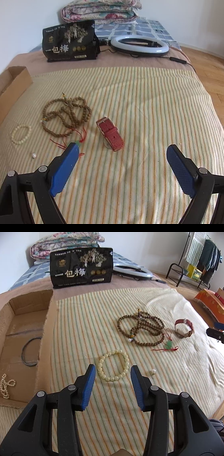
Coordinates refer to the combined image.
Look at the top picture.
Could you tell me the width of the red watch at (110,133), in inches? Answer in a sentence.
Width-wise, the red watch at (110,133) comes in at 0.9 in.
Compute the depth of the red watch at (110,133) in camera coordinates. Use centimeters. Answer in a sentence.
The camera is separated from the red watch at (110,133) by 17.3 cm.
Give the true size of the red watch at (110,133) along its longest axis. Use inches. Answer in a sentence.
Measured end to end, the red watch at (110,133) is approximately 2.2 in.
